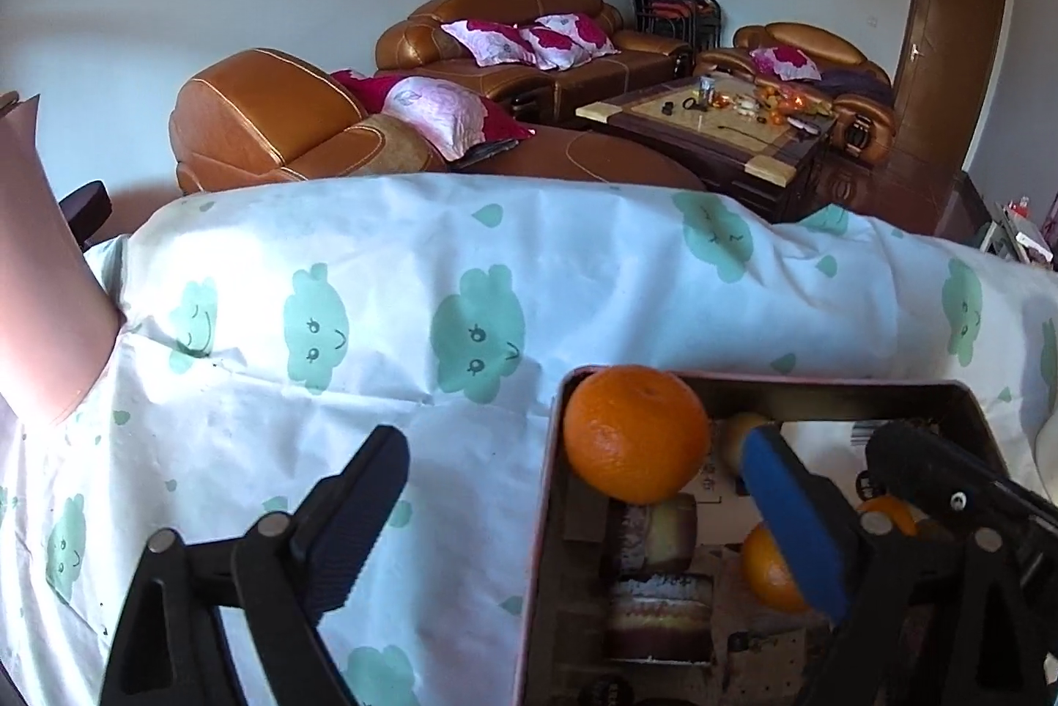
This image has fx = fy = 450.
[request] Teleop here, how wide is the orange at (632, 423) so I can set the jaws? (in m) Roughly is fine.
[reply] I'd put it at 0.05 metres.
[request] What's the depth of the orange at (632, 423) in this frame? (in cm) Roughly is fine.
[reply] About 13 centimetres.
